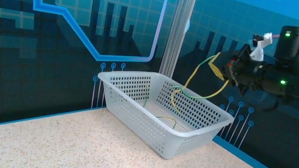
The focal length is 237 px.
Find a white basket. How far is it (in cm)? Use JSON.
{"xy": [145, 124], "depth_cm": 57.8}
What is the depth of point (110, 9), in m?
0.609
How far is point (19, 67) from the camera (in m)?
0.513
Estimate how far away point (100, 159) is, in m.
0.515
